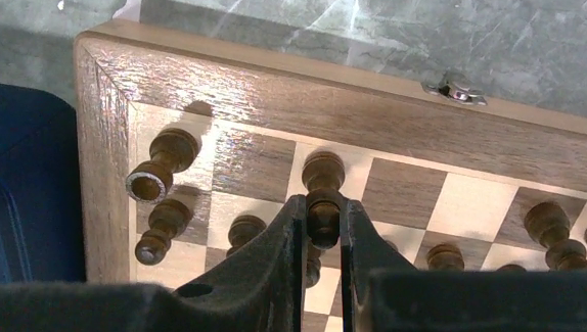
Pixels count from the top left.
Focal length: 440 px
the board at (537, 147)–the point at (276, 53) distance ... 10.9 cm.
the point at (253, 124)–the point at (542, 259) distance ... 14.1 cm.
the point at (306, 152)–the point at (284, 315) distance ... 9.2 cm.
